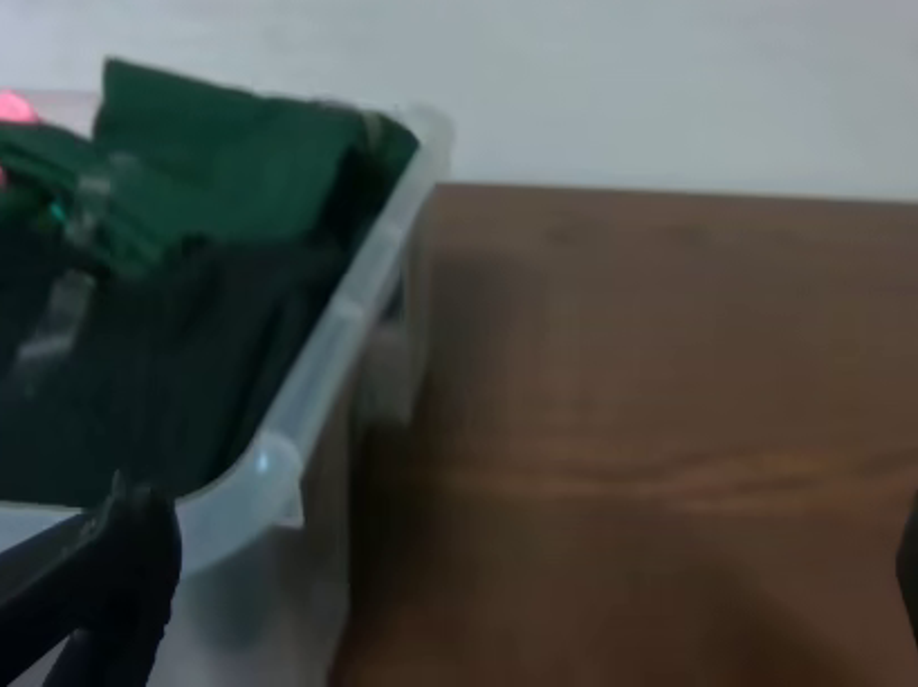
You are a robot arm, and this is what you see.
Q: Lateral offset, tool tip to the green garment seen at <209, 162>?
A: 13.2 cm left.
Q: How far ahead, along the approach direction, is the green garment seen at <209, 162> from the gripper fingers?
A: ~20.9 cm.
